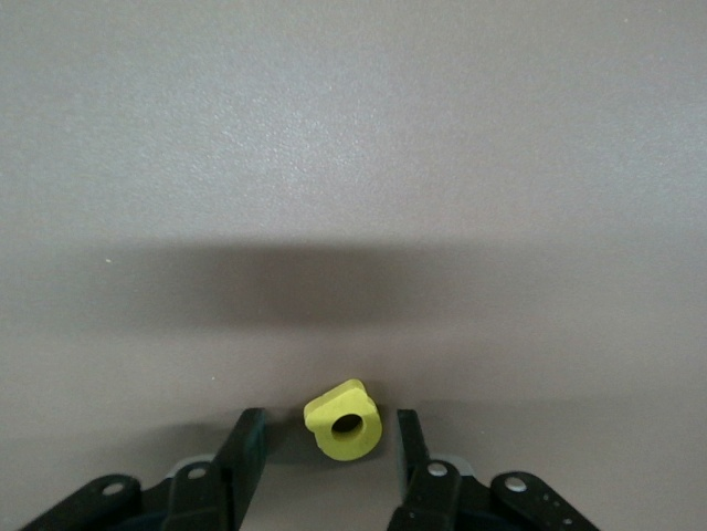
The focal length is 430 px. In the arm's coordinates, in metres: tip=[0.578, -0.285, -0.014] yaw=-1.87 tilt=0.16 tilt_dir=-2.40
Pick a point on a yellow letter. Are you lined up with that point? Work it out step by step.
Yellow letter: pixel (344, 424)
Where the gripper would land: (330, 432)
Offset right in the image ~ 0.005 m
Offset up in the image ~ 0.006 m
Image right, in the arm's axes = (cos(yaw), sin(yaw)) = (cos(-1.87), sin(-1.87)) = (-0.295, -0.956)
Image up, in the arm's axes = (-sin(yaw), cos(yaw)) = (0.956, -0.295)
Move = offset right * image right + offset up * image up = 0.005 * (-0.295, -0.956) + 0.006 * (0.956, -0.295) = (0.004, -0.007) m
New position = tip + move = (0.578, -0.285) + (0.004, -0.007) = (0.582, -0.292) m
Length of the move = sqrt(0.004**2 + (-0.007)**2) = 0.008 m
Lined up (within 0.02 m)? 0.008 < 0.02, so yes
